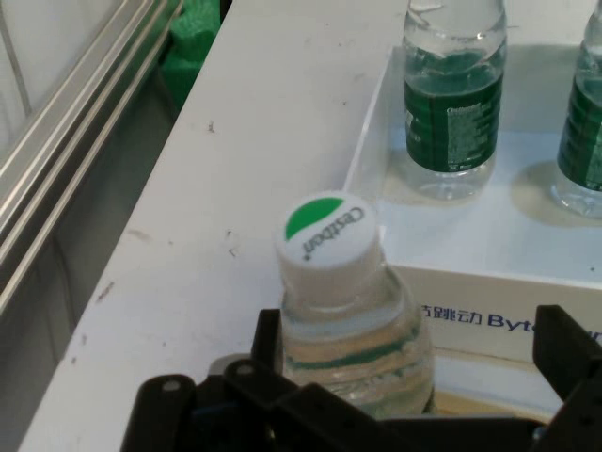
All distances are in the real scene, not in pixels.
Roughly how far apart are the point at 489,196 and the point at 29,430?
34.5cm

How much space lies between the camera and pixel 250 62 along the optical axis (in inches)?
22.90

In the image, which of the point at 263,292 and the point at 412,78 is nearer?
the point at 412,78

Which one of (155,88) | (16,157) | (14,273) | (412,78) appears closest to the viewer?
(412,78)

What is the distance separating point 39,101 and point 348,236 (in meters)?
0.596

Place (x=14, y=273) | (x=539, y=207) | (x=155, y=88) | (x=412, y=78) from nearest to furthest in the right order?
1. (x=412, y=78)
2. (x=539, y=207)
3. (x=14, y=273)
4. (x=155, y=88)

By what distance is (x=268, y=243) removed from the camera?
0.424 m

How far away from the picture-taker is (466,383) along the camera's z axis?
327 mm

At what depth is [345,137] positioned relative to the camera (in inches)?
19.04

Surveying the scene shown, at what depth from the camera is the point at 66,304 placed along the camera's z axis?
721 mm

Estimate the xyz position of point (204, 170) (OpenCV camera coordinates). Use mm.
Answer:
(-83, -48, 490)

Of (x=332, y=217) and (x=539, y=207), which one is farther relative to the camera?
(x=539, y=207)

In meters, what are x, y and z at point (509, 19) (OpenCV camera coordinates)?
(0.197, -0.196, 0.543)

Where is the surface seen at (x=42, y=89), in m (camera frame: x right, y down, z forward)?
(-0.297, -0.157, 0.660)

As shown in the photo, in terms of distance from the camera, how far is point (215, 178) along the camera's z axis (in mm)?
482

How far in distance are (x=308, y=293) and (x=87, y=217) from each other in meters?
0.652

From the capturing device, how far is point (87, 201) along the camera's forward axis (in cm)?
75.2

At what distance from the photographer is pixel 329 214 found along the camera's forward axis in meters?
0.170

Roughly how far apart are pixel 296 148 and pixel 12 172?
29.1 centimetres

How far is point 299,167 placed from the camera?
0.470 meters

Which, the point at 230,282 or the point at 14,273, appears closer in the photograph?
the point at 230,282

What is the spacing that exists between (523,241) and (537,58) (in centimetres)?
12.5

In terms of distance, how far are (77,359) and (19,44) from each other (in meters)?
0.403
